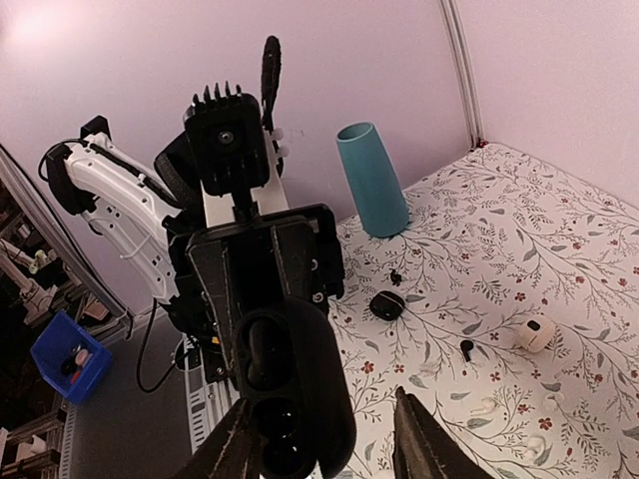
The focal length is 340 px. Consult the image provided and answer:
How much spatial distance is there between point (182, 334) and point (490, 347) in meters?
0.576

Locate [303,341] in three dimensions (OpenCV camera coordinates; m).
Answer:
(-0.005, 0.032, 0.101)

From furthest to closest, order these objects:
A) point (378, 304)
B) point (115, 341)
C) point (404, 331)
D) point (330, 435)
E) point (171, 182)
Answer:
1. point (115, 341)
2. point (378, 304)
3. point (404, 331)
4. point (171, 182)
5. point (330, 435)

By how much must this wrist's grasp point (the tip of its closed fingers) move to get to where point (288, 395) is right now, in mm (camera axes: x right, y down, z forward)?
(-12, 0, 11)

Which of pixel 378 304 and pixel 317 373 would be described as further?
pixel 378 304

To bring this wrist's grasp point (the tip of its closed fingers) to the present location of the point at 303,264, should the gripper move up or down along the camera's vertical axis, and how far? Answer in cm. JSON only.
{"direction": "up", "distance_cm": 3.9}

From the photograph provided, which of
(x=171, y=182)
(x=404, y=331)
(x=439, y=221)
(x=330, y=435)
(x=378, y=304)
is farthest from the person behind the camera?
(x=439, y=221)

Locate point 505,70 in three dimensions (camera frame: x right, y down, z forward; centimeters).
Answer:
(41.0, -37.1, 61.6)

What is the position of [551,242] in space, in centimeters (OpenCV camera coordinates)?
(39.1, 0.9, 48.6)

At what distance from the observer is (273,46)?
182mm

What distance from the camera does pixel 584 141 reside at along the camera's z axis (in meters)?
0.512

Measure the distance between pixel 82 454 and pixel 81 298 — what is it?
67.0cm

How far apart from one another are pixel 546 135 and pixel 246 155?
714 mm

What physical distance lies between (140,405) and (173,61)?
0.653 meters

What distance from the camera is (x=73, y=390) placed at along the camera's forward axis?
546mm

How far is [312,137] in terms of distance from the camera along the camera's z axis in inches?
27.75

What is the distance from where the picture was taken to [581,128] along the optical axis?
0.503 m

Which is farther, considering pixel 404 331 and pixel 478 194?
pixel 478 194

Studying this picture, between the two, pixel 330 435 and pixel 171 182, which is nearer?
pixel 330 435

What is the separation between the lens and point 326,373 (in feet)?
0.322

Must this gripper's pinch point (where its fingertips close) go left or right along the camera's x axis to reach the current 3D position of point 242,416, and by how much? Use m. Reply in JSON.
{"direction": "left", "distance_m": 0.022}

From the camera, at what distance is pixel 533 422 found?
304mm

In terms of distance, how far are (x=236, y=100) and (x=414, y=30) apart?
0.706 metres

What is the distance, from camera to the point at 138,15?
1.548 feet

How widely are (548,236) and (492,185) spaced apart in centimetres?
19.7

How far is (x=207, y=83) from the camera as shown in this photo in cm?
58.3

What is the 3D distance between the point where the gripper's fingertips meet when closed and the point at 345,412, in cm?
0.7
